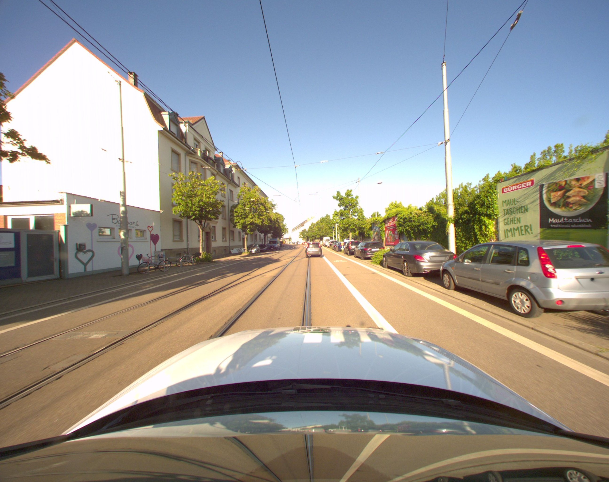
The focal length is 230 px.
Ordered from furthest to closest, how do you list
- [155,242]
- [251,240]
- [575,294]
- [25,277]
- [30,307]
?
[251,240], [155,242], [25,277], [30,307], [575,294]

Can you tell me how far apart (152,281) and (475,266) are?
12699 mm

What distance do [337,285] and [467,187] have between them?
3784 centimetres

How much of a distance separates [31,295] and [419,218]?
19.3 metres

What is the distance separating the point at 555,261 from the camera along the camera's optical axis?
161 inches

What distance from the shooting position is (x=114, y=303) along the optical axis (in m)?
6.34

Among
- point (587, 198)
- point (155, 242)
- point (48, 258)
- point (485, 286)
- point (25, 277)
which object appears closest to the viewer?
point (485, 286)

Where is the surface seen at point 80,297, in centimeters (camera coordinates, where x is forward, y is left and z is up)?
(771, 773, -193)

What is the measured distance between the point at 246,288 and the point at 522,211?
1028 cm

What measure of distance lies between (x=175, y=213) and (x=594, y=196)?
846 inches

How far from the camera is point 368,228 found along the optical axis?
2936 centimetres

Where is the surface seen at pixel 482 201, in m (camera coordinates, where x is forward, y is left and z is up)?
(9.86, -7.54, 1.64)

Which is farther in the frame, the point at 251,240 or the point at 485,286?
the point at 251,240

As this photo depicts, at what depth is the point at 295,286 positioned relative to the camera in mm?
7863

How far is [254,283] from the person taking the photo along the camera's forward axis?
8716 millimetres

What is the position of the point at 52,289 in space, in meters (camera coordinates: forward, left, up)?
(8.95, 10.07, -1.94)

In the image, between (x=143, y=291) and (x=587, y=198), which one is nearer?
(x=587, y=198)

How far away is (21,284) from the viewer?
993 centimetres

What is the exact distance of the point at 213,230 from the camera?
93.5 feet

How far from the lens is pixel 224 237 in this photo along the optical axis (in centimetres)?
3273

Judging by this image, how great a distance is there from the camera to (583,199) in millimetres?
6435

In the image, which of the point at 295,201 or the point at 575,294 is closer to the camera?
the point at 575,294

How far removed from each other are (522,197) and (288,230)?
7267 cm
